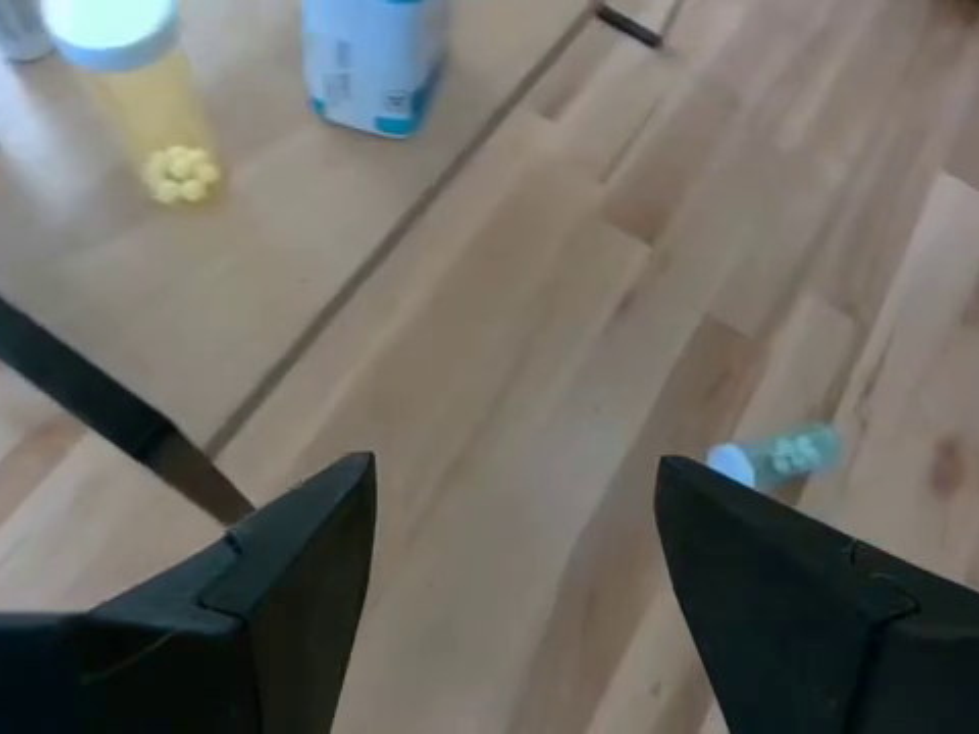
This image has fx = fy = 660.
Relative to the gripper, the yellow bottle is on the left.
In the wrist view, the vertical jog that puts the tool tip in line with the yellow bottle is 8 cm up.
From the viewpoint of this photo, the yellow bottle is 14 cm away.
